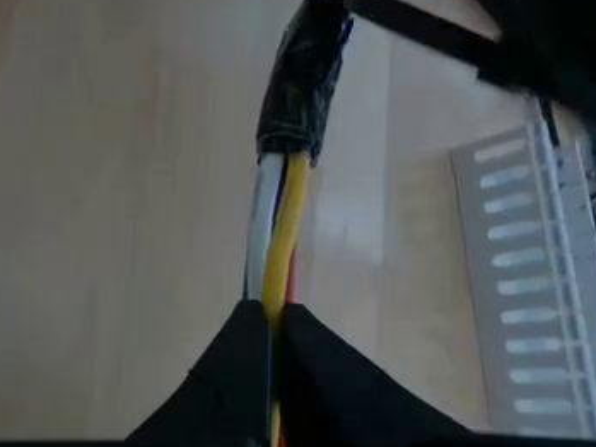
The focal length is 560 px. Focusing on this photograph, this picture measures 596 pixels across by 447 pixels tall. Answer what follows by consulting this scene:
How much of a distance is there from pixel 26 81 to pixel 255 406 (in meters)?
0.119

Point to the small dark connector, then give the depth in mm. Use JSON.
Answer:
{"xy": [304, 75], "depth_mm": 118}

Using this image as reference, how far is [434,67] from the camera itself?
325 mm

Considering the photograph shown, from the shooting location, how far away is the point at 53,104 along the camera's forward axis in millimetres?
146

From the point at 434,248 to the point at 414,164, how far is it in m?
0.042

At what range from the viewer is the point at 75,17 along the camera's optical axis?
6.19 inches

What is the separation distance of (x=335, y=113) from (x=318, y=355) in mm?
179

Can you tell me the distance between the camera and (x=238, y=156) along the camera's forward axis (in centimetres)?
19.7

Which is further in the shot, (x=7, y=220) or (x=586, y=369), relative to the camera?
(x=586, y=369)

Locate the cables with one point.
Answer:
(270, 255)

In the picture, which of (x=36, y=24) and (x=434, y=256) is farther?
(x=434, y=256)

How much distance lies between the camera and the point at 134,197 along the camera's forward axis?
0.526 feet

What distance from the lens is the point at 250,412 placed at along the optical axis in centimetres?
6.4

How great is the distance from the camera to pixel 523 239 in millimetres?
304

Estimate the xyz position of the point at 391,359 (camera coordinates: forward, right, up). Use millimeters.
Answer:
(240, 38, -57)

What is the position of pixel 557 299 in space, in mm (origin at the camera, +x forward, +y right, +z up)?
(285, 121, -36)

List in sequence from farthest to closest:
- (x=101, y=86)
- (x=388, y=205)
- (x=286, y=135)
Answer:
(x=388, y=205) → (x=101, y=86) → (x=286, y=135)

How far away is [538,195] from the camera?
12.07 inches

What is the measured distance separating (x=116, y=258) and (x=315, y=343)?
3.41 inches
